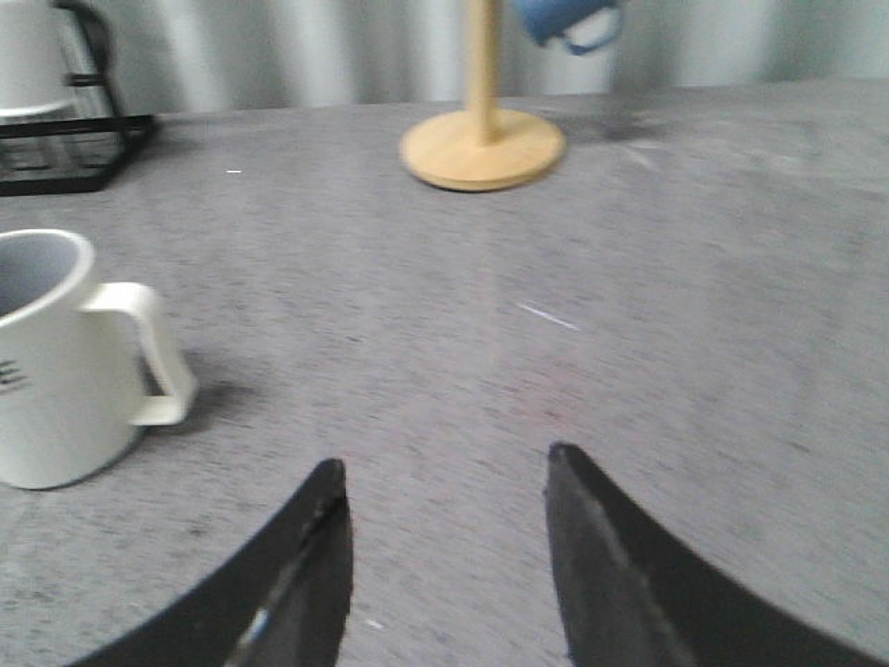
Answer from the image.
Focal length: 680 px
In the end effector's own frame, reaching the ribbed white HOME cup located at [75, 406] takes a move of 16.2 cm to the left, 7.0 cm down and 16.7 cm forward.
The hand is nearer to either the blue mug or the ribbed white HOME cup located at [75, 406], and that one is the ribbed white HOME cup.
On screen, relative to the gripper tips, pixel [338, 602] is lower.
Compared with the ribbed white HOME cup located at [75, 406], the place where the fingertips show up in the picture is lower.
